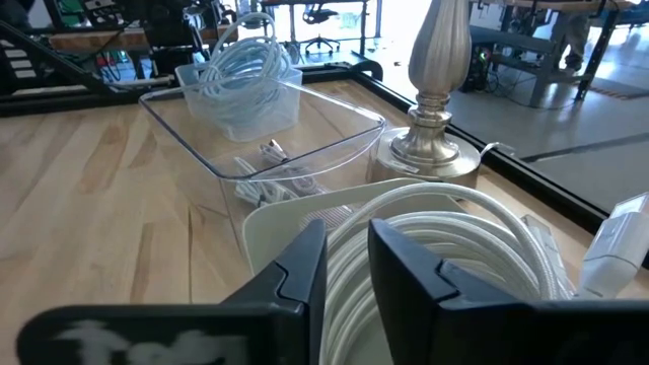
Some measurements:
How far must the arm move sideways so the gripper is aligned with the gray bin at (271, 219) in centimetres? Round it. Digits only. Positive means right.
Answer: -4
Tool tip moves 6 cm along its heading. Still short of the gray bin at (271, 219) afterwards? Yes or no?
Answer: yes
